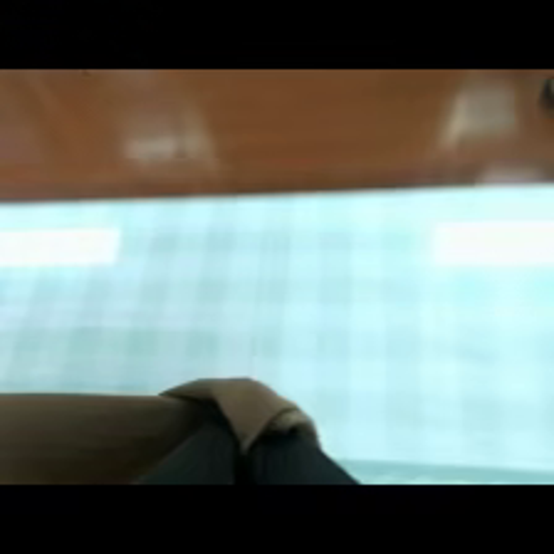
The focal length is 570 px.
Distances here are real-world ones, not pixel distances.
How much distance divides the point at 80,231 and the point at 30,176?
0.499 feet

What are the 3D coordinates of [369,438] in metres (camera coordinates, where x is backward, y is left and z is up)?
(-0.593, -0.135, -0.137)

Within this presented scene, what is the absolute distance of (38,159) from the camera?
0.897 meters

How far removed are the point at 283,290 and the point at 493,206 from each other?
0.283 meters

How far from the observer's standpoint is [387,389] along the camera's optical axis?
0.616 metres

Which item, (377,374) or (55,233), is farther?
(55,233)

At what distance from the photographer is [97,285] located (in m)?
0.758

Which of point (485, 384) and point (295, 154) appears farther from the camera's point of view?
point (295, 154)

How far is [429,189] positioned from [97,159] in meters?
0.491

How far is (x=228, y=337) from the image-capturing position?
685mm

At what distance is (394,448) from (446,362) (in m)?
0.114

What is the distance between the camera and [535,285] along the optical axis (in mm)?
646

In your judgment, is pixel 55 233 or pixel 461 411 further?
pixel 55 233

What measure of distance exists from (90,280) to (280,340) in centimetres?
27.8

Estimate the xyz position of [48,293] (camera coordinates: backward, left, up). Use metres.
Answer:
(-0.768, 0.260, 0.020)

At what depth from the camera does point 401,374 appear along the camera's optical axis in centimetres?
62.1

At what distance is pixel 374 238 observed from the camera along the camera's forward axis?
71.7 centimetres

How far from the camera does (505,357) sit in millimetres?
610

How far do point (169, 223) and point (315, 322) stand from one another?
258 millimetres

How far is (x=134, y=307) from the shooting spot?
28.74 inches

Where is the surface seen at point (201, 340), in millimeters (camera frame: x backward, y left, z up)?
(-689, 47, -39)
